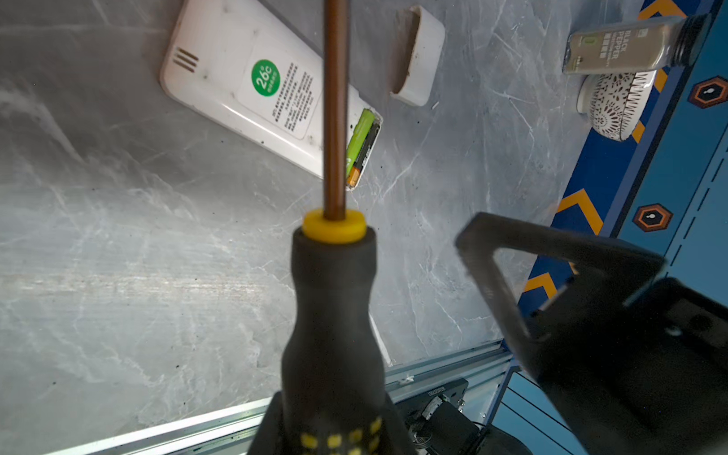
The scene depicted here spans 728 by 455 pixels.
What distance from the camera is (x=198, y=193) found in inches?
6.03

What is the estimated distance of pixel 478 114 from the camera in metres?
0.311

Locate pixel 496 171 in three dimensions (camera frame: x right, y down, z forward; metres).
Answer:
(0.151, -0.061, 0.371)

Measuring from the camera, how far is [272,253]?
195 millimetres

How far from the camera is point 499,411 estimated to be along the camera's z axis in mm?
679

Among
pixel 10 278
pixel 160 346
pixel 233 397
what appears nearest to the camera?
pixel 10 278

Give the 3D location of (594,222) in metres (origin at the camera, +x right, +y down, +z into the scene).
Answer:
(0.429, -0.007, 0.619)

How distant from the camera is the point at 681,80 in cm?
57.5

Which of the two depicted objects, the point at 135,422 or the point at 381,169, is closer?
the point at 135,422

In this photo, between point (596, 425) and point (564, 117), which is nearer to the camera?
point (596, 425)

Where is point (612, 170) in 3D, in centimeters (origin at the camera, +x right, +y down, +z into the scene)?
(45.4, -9.7, 61.5)

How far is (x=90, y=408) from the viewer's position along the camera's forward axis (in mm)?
145

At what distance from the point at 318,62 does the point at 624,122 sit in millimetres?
459

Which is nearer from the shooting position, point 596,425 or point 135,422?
point 596,425

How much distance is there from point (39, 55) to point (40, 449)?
6.92 inches

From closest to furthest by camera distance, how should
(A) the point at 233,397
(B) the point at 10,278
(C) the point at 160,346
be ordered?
1. (B) the point at 10,278
2. (C) the point at 160,346
3. (A) the point at 233,397

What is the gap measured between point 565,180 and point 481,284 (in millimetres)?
520

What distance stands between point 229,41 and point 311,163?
69mm

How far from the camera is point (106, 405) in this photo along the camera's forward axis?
0.491 ft

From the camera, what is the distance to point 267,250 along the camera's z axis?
0.192 m

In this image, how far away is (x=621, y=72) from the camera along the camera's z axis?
37.2 centimetres

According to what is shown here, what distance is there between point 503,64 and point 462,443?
1.343ft

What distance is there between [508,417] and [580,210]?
1.400ft
